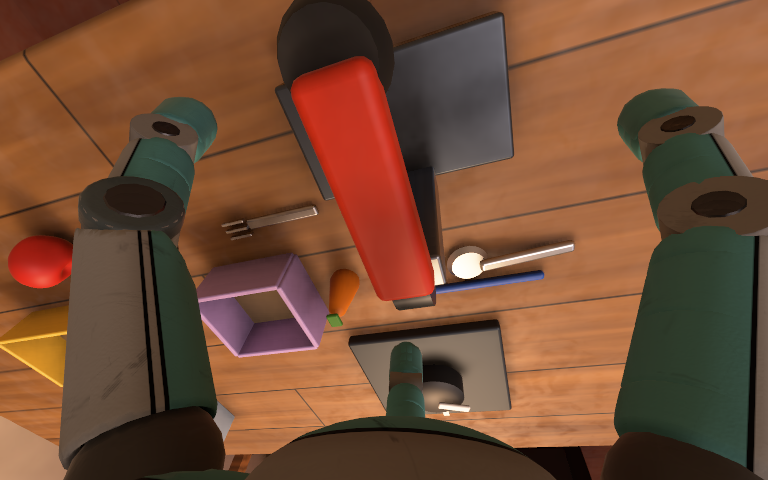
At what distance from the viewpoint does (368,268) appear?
0.458ft

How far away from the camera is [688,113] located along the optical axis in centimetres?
10.1

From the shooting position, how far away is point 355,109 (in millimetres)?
100

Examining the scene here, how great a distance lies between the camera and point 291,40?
0.098m

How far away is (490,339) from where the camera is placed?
1.192 feet

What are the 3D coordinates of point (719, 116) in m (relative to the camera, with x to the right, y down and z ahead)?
(0.097, -0.036, 0.094)

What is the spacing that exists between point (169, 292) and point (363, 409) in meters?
0.514

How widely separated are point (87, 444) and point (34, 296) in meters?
0.546

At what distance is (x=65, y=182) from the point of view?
30.8cm

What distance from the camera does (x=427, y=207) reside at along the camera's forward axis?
0.193 meters

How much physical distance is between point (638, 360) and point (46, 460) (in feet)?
6.018

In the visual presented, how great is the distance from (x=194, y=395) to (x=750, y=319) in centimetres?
10.0

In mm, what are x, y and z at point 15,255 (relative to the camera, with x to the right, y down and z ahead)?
(-352, 15, 310)

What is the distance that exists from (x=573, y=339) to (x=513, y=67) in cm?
30.7

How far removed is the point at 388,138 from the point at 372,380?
397mm

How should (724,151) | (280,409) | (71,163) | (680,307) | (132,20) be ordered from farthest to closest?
(280,409) → (71,163) → (132,20) → (724,151) → (680,307)

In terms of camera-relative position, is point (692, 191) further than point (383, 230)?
No

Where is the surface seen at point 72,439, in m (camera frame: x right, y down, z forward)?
(-0.049, 0.032, 0.052)

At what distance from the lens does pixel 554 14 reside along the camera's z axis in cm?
20.0

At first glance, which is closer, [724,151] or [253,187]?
[724,151]

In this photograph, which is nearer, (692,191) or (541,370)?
(692,191)

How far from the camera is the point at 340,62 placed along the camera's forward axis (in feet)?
0.319

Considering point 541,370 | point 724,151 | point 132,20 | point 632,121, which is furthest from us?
point 541,370
